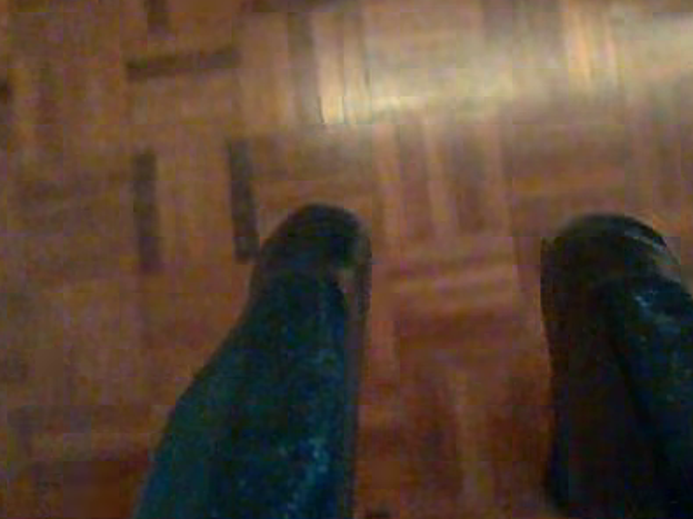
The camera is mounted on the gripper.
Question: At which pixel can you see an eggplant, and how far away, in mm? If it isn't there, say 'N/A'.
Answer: N/A

